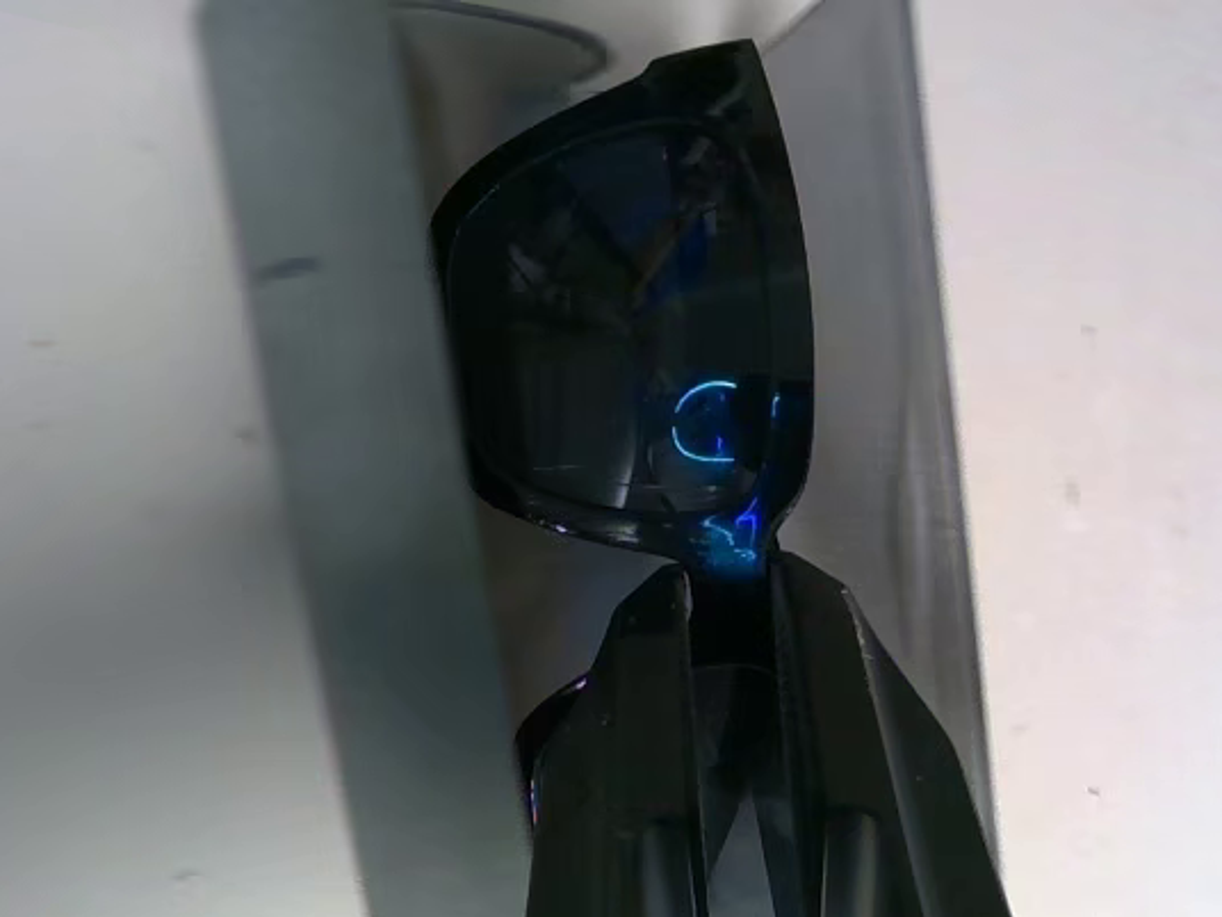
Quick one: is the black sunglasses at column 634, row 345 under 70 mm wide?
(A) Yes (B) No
A
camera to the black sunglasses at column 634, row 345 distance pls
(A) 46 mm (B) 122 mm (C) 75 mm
B
